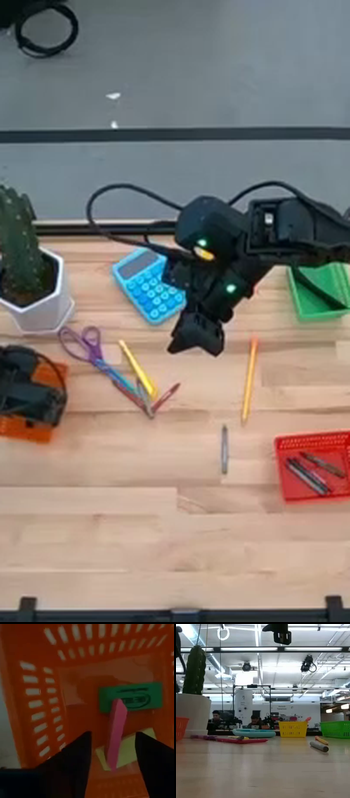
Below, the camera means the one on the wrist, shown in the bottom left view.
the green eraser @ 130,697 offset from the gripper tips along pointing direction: 0.020 meters
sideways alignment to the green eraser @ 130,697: 0.013 meters right
